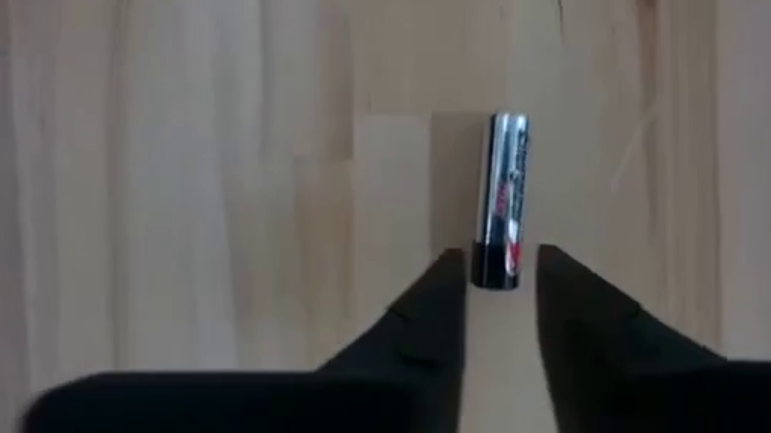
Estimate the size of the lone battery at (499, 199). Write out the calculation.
Actual size ~ 4.9 cm
Edges: (494, 288), (505, 112)
Apparent size = sqrt((505 - 494)**2 + (288 - 112)**2) = 176 px
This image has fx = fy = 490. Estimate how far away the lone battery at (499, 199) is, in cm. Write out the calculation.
Distance from the camera = focal length * actual size / apparent size = 490 * 4.9 / 176 = 13.6 cm
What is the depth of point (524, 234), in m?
0.149
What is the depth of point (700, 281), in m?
0.156
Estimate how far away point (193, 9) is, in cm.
13.7
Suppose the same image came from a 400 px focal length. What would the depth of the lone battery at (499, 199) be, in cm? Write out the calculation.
Distance from the camera = focal length * actual size / apparent size = 400 * 4.9 / 176 = 11.1 cm
